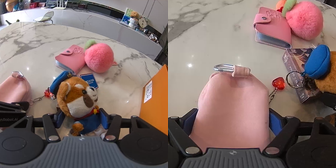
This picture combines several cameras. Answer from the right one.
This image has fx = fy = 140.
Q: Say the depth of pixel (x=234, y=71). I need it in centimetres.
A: about 13.3 cm
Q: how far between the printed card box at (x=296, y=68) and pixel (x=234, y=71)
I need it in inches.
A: about 4.1 in
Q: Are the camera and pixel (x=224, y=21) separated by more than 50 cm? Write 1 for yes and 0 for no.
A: 0
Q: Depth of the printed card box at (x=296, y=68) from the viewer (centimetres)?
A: about 19.2 cm
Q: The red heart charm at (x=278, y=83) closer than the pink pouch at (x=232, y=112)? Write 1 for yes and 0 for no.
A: 0
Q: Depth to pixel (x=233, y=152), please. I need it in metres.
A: about 0.061 m
